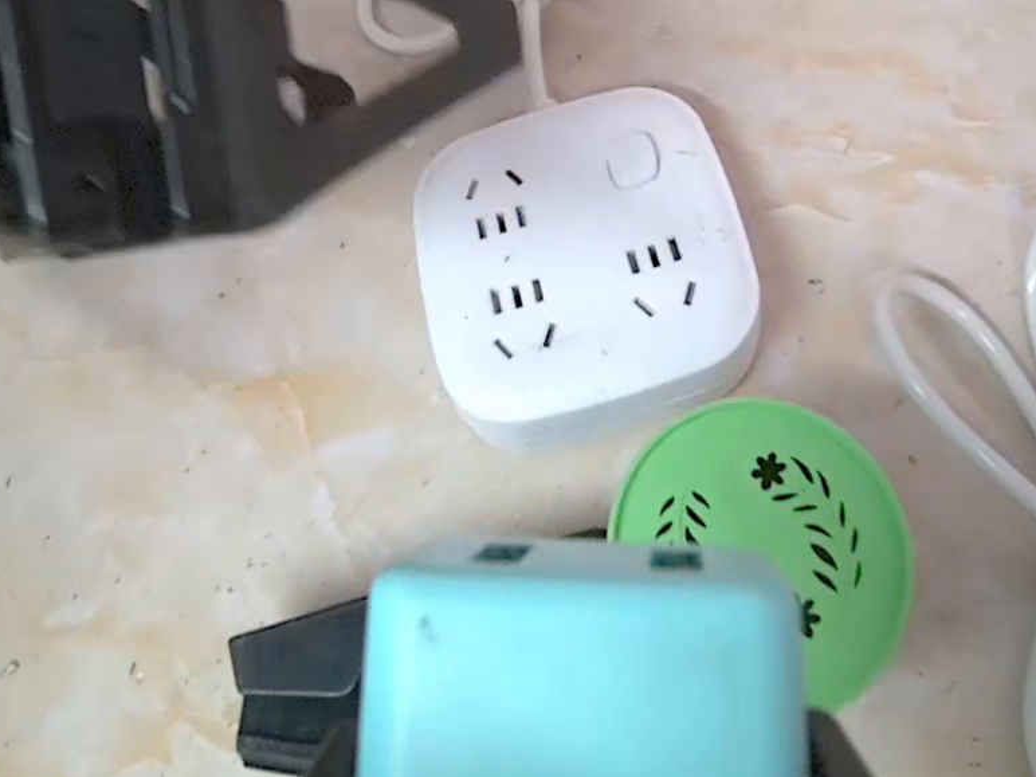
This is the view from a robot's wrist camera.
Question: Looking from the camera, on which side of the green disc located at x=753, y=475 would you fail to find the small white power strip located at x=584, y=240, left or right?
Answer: Right.

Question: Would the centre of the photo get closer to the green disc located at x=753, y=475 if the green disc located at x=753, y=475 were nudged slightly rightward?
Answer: No.

